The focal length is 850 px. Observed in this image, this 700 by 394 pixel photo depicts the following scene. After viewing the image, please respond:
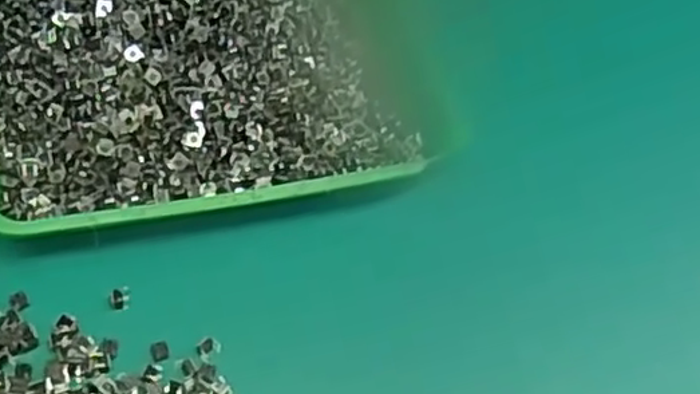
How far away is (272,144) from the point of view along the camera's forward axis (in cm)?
36.5

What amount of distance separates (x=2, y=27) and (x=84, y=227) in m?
0.11

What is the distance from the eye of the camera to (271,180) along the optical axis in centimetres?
35.8

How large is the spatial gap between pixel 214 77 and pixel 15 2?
0.10 metres

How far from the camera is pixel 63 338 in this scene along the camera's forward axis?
0.30m

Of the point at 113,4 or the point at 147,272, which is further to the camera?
the point at 113,4

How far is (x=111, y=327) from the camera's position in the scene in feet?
1.04

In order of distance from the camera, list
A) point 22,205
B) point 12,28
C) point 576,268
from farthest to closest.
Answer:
point 576,268 → point 12,28 → point 22,205

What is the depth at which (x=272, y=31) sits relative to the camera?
1.287 feet

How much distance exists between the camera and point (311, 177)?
36.4cm

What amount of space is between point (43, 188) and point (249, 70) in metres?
0.11

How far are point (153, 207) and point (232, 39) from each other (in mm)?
98

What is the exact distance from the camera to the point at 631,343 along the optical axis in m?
0.39

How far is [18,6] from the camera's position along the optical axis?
365 mm

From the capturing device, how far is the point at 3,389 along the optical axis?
28.5cm

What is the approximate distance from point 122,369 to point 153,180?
0.08 metres

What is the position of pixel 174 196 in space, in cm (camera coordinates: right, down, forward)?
(-7.1, -0.1, 33.7)

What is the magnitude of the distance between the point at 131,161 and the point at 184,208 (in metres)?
0.03

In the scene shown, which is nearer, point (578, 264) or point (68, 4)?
point (68, 4)

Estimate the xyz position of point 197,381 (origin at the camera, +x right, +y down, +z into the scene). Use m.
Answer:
(-0.056, 0.068, 0.306)

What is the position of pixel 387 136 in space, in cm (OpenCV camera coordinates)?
(1.5, -2.7, 38.8)

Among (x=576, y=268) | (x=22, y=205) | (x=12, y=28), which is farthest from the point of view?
(x=576, y=268)
